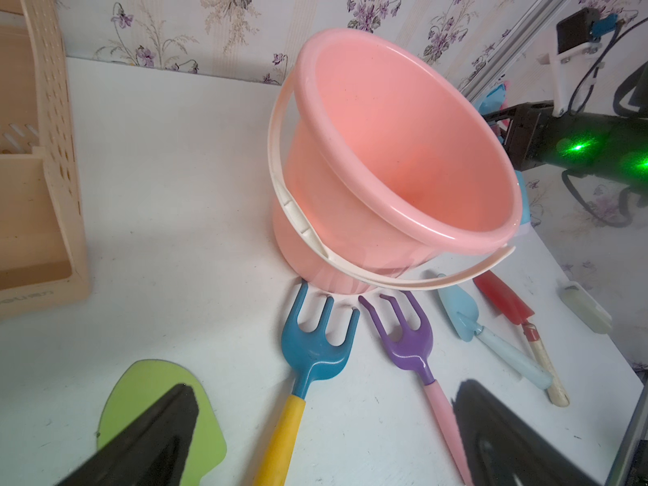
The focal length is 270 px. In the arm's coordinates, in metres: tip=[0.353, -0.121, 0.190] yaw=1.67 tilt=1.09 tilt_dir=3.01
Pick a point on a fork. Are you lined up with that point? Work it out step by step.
Fork: pixel (409, 351)
Where the gripper would land if lowered vertically: (241, 415)
Gap right in the picture ~ 0.177 m
Gap up in the picture ~ 0.061 m
Picture right, in the arm's axes = (cos(yaw), sin(yaw)) = (cos(1.67), sin(1.67)) = (-0.099, 0.995)
Picture up, in the arm's axes = (-sin(yaw), cos(yaw)) = (-0.995, -0.099)
Move = gap right * picture right + gap up * picture up = 0.177 * (-0.099, 0.995) + 0.061 * (-0.995, -0.099) = (-0.078, 0.170) m
Goal = tip + move = (0.353, -0.121) + (-0.078, 0.170) = (0.275, 0.049) m
Length of the move = sqrt((-0.078)**2 + 0.170**2) = 0.187 m
Lined up (within 0.02 m)? 0.187 >= 0.02, so no
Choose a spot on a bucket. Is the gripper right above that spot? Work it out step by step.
Bucket: pixel (393, 149)
Where the gripper would land if lowered vertically: (241, 415)
Gap right in the picture ~ 0.121 m
Gap up in the picture ~ 0.260 m
Picture right, in the arm's axes = (cos(yaw), sin(yaw)) = (cos(1.67), sin(1.67)) = (-0.099, 0.995)
Picture up, in the arm's axes = (-sin(yaw), cos(yaw)) = (-0.995, -0.099)
Move = gap right * picture right + gap up * picture up = 0.121 * (-0.099, 0.995) + 0.260 * (-0.995, -0.099) = (-0.271, 0.095) m
Goal = tip + move = (0.353, -0.121) + (-0.271, 0.095) = (0.082, -0.026) m
Length of the move = sqrt((-0.271)**2 + 0.095**2) = 0.287 m
Lined up (within 0.02 m)? 0.287 >= 0.02, so no
